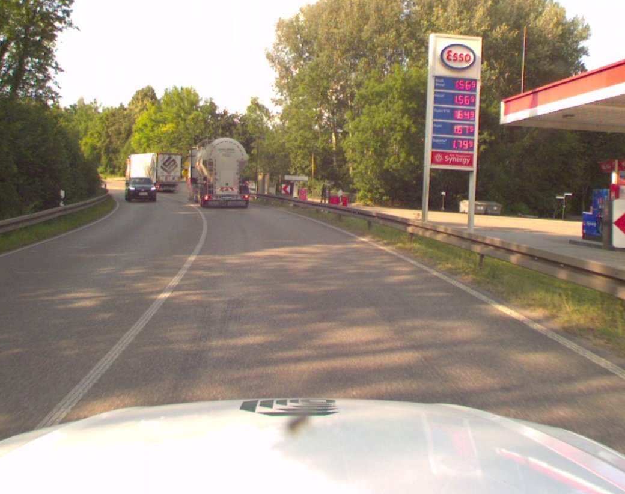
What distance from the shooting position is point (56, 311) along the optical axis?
6976 millimetres

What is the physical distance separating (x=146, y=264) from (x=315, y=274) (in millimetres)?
3354

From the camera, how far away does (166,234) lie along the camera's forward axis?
1686cm

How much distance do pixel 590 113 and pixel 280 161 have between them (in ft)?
137

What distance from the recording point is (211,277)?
9.33 m

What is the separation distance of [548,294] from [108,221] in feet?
60.6

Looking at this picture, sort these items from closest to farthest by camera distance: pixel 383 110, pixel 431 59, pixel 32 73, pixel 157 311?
pixel 157 311, pixel 431 59, pixel 32 73, pixel 383 110

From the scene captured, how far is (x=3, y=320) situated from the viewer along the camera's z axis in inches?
255

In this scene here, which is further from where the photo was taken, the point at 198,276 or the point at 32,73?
the point at 32,73

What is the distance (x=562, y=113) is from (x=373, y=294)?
53.8 ft

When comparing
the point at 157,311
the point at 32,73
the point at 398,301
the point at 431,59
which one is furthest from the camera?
the point at 32,73

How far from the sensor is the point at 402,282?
8.92m

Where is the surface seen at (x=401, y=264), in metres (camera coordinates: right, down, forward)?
(1.60, 0.28, 10.88)

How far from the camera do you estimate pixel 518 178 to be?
7398 centimetres

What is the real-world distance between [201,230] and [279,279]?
377 inches

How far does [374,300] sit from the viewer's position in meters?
7.63

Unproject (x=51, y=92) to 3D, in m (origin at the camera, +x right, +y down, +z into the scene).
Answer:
(-18.35, -10.61, 38.83)

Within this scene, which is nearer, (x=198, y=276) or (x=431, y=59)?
(x=198, y=276)

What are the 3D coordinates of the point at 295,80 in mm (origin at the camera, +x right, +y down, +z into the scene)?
(-2440, -22516, 77876)

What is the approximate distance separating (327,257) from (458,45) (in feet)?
36.8

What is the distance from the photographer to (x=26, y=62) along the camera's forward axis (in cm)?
3942

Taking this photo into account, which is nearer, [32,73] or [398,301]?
[398,301]

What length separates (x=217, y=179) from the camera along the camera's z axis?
100 ft
